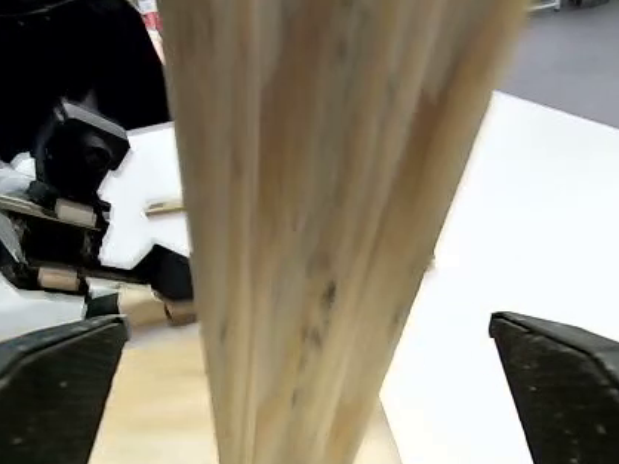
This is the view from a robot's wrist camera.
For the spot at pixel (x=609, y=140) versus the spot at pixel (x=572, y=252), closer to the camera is the spot at pixel (x=572, y=252).
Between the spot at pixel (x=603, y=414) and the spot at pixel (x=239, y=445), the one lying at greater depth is the spot at pixel (x=239, y=445).
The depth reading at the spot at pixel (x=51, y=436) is seven centimetres.
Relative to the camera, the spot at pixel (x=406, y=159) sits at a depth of seven centimetres.
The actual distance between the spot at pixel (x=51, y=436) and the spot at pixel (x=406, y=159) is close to seven centimetres.
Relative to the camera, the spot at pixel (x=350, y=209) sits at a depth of seven centimetres.
